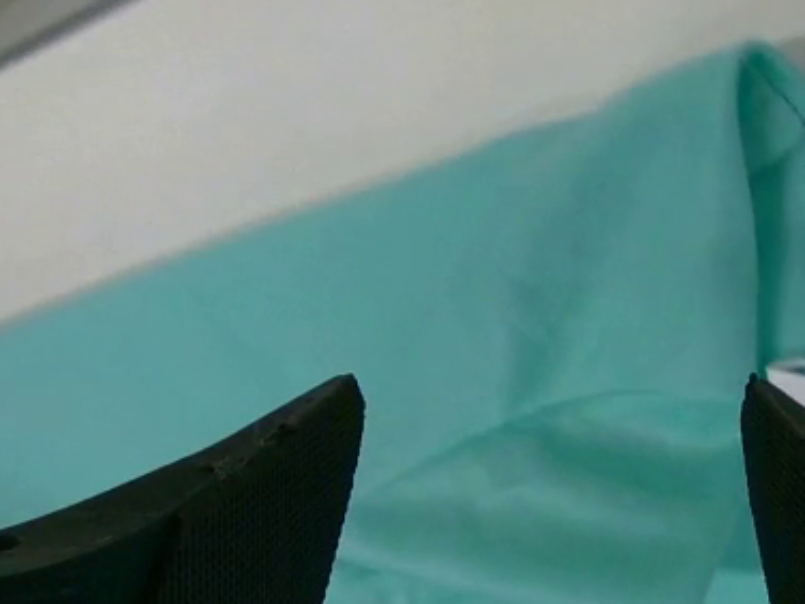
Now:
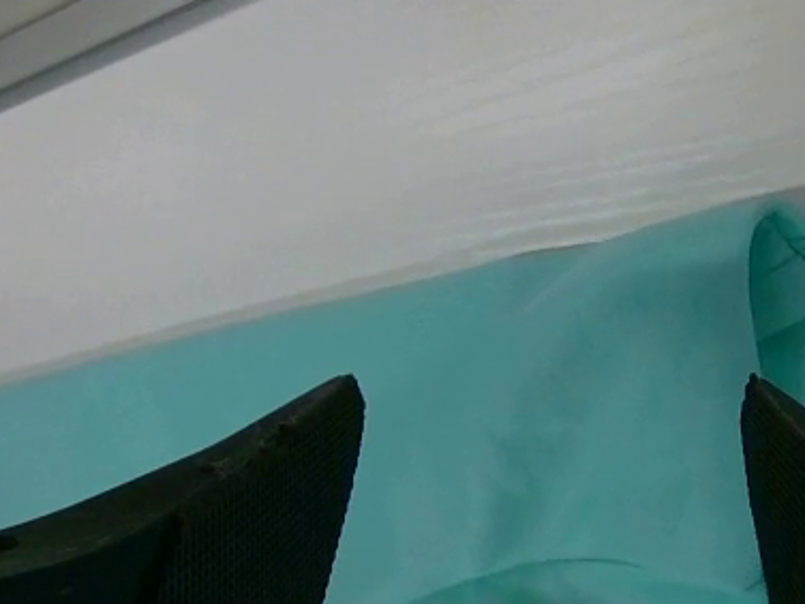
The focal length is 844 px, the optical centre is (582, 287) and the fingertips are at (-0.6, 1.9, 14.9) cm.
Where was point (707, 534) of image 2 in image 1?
[711, 352]
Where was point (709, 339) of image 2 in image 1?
[704, 178]
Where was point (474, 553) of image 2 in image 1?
[500, 398]
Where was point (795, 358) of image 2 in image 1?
[779, 192]
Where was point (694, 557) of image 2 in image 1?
[704, 375]
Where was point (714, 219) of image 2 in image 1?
[701, 68]
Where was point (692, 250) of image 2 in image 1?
[684, 98]
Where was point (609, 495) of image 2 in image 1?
[622, 332]
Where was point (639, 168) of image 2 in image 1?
[631, 35]
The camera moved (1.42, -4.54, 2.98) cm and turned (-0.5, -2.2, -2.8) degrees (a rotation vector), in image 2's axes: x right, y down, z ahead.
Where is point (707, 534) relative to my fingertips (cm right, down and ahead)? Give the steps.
Same point in image 1: (711, 352)
Lens distortion: small
Without the rotation = (711, 352) rotated by (0.5, 2.2, 2.8) degrees = (741, 352)
Disparity in y = 352 − 534 = -182 px
Pixels from centre = 352 − 287 = 65 px
Depth = (focal length × move down − pixels from centre × move ahead) / disparity = (844 × (-4.54) − 65 × 2.98) / (-182) = (-3831.76 − 193.7) / (-182) = -4025.46 / (-182) = 22.1 cm
Right of the camera = (x − centre x) × depth / focal length = (707 − 582) × 22.1 / 844 = 3.3 cm
Down from the camera = (y − centre y) × depth / focal length = (534 − 287) × 22.1 / 844 = 6.5 cm
Offset = (right, down, depth) − fingertips = (3.3, 6.5, 22.1) − (-0.6, 1.9, 14.9) = (3.9, 4.6, 7.2) cm
If I closed now, would that point be between the fingertips? no
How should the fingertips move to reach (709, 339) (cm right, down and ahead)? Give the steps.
Same point in image 1: (704, 178)
Lens distortion: small
Without the rotation = (704, 178) rotated by (0.5, 2.2, 2.8) degrees = (743, 177)
Disparity in y = 177 − 339 = -162 px
Pixels from centre = 177 − 287 = -110 px
Depth = (focal length × move down − pixels from centre × move ahead) / disparity = (844 × (-4.54) − (-110) × 2.98) / (-162) = (-3831.76 − (-327.8)) / (-162) = -3503.96 / (-162) = 21.6 cm
Right of the camera = (x − centre x) × depth / focal length = (709 − 582) × 21.6 / 844 = 3.3 cm
Down from the camera = (y − centre y) × depth / focal length = (339 − 287) × 21.6 / 844 = 1.3 cm
Offset = (right, down, depth) − fingertips = (3.3, 1.3, 21.6) − (-0.6, 1.9, 14.9) = (3.9, -0.6, 6.7) cm
If I closed now, would that point be between the fingertips? no
